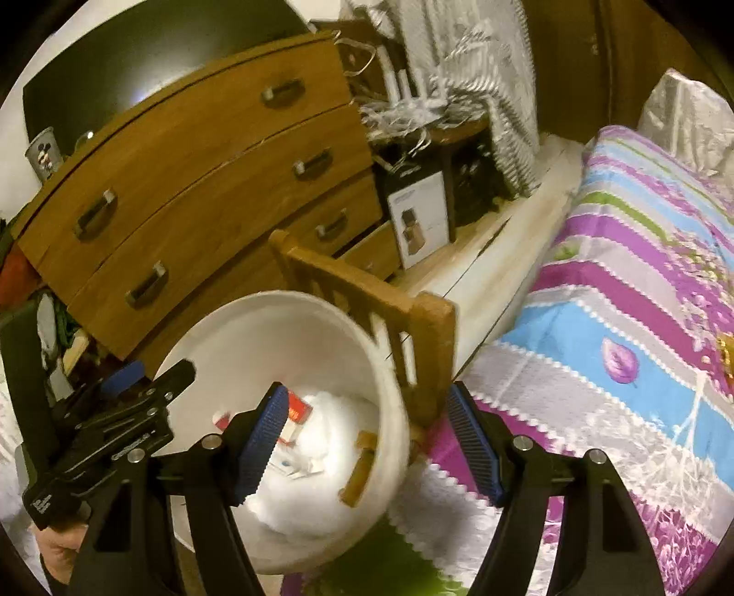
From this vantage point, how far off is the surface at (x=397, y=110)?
0.842 m
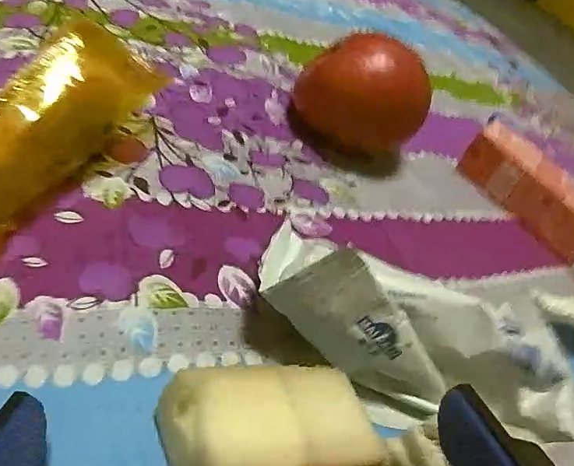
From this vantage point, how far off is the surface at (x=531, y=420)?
0.144 m
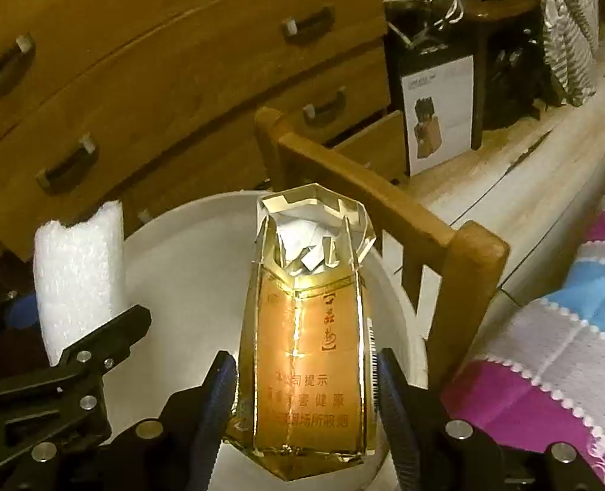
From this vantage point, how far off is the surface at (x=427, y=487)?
0.059 m
